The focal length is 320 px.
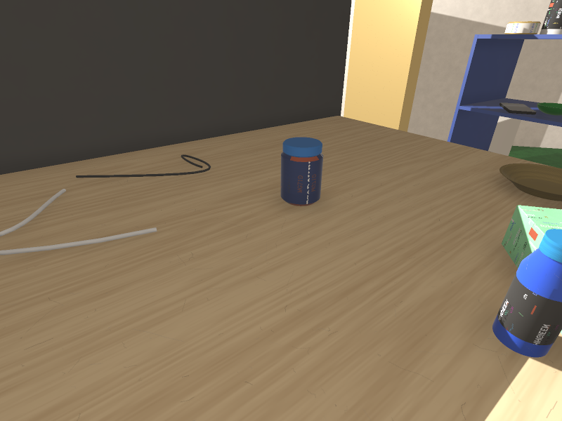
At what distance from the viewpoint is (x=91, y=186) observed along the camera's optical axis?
0.56 metres

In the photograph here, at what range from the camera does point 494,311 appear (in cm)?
31.4

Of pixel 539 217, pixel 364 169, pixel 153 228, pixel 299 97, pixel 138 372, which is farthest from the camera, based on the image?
pixel 299 97

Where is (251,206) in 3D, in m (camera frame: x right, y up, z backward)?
(-0.047, 0.006, -0.504)

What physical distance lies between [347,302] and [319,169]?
224 millimetres

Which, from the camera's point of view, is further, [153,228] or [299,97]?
[299,97]

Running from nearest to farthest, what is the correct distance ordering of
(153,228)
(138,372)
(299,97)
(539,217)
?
(138,372) → (539,217) → (153,228) → (299,97)

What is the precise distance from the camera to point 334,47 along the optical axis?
98.2cm

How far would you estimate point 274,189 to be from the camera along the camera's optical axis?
1.840 feet

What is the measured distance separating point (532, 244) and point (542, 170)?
364mm

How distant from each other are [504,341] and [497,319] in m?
0.02

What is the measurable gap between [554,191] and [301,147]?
1.499ft

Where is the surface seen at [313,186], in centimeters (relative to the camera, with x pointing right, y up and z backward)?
(5.0, 3.6, -49.1)

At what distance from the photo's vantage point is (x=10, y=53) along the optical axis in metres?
0.56

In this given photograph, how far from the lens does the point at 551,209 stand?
380 millimetres

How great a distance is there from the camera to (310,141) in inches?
19.25

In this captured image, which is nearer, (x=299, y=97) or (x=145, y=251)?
(x=145, y=251)

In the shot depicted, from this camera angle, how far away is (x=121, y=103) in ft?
2.26

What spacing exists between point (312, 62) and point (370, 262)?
0.77 metres

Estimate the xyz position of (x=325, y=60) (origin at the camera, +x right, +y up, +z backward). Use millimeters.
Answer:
(137, 460, -982)

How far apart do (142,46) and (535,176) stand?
0.82 meters

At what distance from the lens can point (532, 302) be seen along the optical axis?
25.1 cm

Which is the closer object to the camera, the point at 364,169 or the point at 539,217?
the point at 539,217
